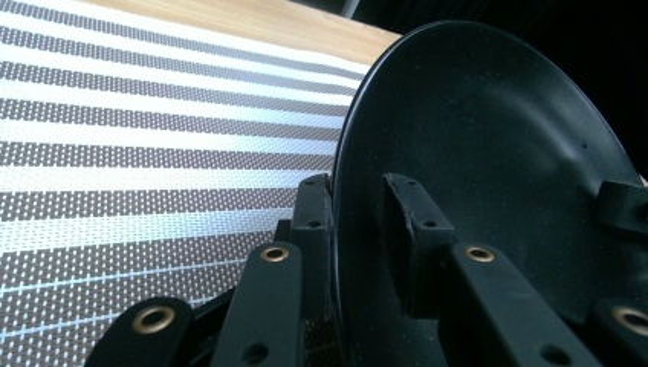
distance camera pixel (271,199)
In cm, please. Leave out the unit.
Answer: 15.2
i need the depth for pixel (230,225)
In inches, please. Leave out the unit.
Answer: 5.3
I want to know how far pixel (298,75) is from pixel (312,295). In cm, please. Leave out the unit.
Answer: 18.0
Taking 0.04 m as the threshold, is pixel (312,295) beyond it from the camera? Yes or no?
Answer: yes
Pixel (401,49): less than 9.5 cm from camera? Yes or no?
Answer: no
